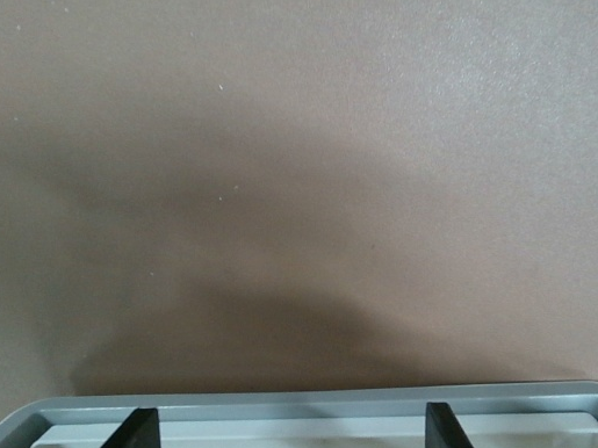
- In this picture, how far from the camera is the spot at pixel (x=268, y=160) in centimeters? Just the number.
= 18.7
- Is the spot at pixel (x=229, y=196) more than 30 cm from where the picture was taken?
= no
- Where along the depth axis is the spot at pixel (x=254, y=331), counting from the camera in centimeters? Just the number.
= 20.6
- What's the depth to the spot at pixel (x=444, y=4) in centimeters? Just the number.
= 16.4
